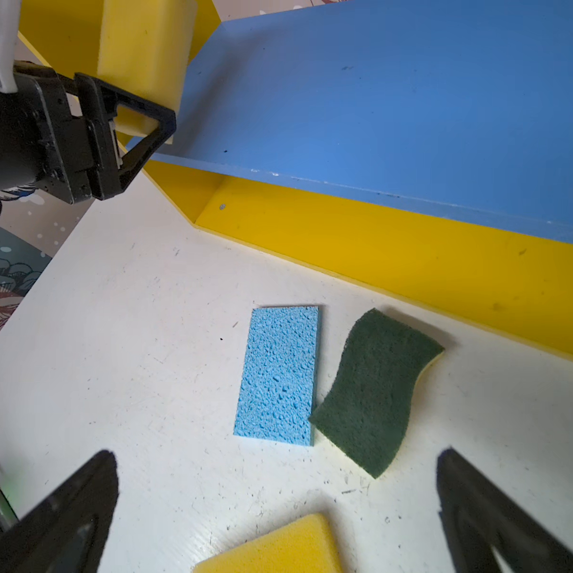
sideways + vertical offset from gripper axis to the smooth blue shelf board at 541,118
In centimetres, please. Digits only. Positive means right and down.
(14.4, -8.5)

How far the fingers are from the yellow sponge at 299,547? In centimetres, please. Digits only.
18.7

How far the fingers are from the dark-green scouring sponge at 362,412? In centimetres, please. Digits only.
18.2

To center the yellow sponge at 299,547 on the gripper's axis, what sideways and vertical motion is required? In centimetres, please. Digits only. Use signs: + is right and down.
(1.5, 17.4)

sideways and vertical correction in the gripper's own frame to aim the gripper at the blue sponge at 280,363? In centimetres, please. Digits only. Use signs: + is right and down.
(0.1, 11.6)

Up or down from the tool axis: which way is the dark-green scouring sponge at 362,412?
down

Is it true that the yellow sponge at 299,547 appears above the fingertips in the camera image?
no

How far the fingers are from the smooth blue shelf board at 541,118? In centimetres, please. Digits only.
21.4

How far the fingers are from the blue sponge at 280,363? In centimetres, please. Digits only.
21.9

